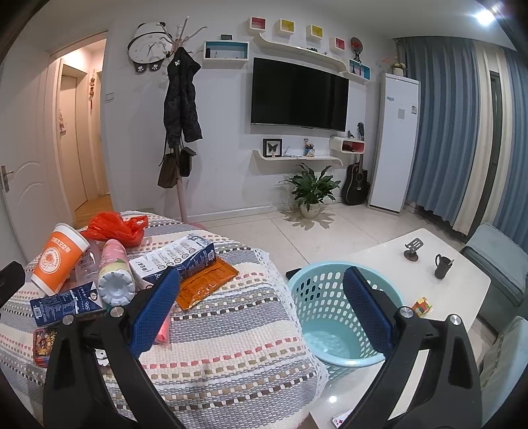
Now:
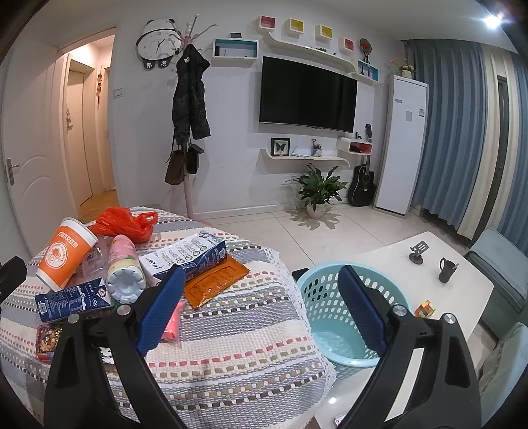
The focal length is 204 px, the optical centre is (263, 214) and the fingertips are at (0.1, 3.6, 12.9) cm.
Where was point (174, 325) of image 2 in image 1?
[165, 327]
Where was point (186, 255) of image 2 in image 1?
[176, 257]
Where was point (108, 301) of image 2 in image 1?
[99, 304]
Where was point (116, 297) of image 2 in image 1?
[107, 300]
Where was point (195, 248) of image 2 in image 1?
[184, 251]
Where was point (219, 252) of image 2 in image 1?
[208, 254]
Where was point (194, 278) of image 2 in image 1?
[184, 281]
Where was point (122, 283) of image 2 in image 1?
[112, 287]
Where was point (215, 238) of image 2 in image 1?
[204, 240]
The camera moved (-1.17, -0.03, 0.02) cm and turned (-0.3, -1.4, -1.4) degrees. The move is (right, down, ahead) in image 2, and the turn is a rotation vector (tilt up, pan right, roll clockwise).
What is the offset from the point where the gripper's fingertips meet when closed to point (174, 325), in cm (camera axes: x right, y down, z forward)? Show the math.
Same point in image 1: (165, 327)
Lens distortion: too large to triangulate
Depth ≈ 20.3 cm
Right of the camera ≈ -10.8 cm
Down from the camera ≈ 13.4 cm
From the fingertips = (right, down, depth) − fingertips = (-10.8, 13.4, 20.3) − (0.1, 3.6, 12.9) = (-10.9, 9.8, 7.4) cm
Is that point where the fingertips would close? no
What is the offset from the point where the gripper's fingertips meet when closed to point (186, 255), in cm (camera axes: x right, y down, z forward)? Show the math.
Same point in image 1: (176, 257)
Lens distortion: small
Without the rotation = (176, 257) rotated by (0.3, 1.4, 1.4) degrees = (181, 253)
Shift in x = 181 − 186 = -5 px, too small to triangulate
Depth ≈ 28.5 cm
Right of the camera ≈ -11.4 cm
Down from the camera ≈ 6.0 cm
From the fingertips = (right, down, depth) − fingertips = (-11.4, 6.0, 28.5) − (0.1, 3.6, 12.9) = (-11.5, 2.4, 15.6) cm
Is that point where the fingertips would close? no
